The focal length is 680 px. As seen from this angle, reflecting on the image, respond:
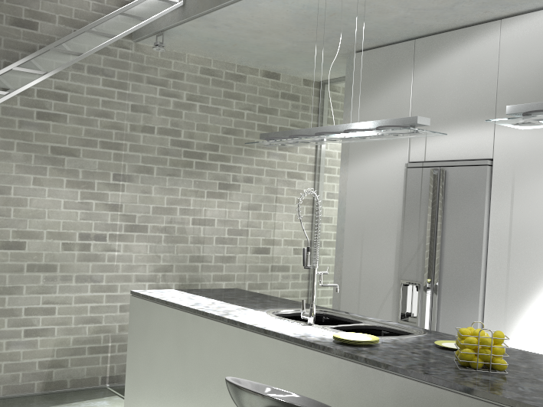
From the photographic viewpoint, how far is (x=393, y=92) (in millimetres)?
5434

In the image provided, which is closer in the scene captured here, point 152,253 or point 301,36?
point 301,36

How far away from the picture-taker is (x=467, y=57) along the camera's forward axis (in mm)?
4877

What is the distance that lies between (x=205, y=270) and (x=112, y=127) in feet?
5.22

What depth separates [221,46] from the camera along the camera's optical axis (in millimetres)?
5900

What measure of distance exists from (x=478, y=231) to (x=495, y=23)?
1.43m

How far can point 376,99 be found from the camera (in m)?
5.58

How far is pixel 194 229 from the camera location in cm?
630

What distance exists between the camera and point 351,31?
5237mm

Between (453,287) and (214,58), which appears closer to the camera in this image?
(453,287)

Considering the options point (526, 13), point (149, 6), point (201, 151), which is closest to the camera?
point (526, 13)

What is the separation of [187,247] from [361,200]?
1.69 m

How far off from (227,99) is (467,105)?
2453 millimetres

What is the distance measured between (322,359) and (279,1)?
8.42 ft

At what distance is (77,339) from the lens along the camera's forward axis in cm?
564

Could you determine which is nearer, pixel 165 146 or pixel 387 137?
pixel 387 137

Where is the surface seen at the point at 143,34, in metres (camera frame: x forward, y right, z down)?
(5.71, -1.07, -1.42)

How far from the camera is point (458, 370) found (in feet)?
8.90

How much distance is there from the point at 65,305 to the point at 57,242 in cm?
53

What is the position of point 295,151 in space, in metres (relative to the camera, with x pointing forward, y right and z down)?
(6.99, 0.24, -0.54)

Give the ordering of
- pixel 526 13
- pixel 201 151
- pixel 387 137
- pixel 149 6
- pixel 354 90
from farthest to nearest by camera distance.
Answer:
1. pixel 201 151
2. pixel 354 90
3. pixel 149 6
4. pixel 526 13
5. pixel 387 137

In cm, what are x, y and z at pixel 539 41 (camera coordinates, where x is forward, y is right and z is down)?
(443, 172, -104)

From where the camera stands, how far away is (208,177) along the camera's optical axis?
6.37 metres
